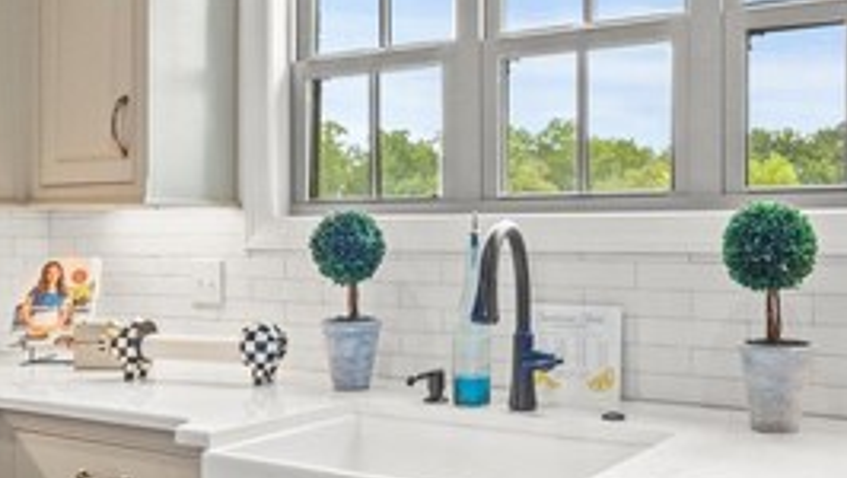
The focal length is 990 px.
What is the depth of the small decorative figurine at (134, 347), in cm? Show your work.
Edges: (134, 319), (134, 382)
True span ~ 15.9 cm
Span in the image = 382 - 319 = 63 px
Depth = focal length * true span / span in the image = 990 * 15.9 / 63 = 249.9 cm
